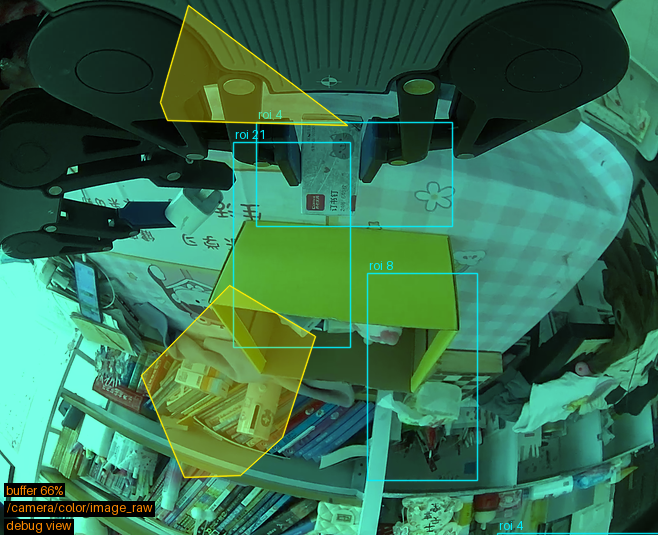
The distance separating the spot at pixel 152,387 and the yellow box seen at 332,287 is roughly 77.8 cm.
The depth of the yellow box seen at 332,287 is 28.6 cm.
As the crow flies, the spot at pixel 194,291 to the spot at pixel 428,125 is 54.4 cm.
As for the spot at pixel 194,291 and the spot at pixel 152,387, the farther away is the spot at pixel 152,387.
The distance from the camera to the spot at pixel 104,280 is 57.2 cm.
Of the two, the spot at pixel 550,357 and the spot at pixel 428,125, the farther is the spot at pixel 550,357.
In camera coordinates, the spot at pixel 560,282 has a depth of 34.7 cm.
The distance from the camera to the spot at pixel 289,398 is 74.9 cm.
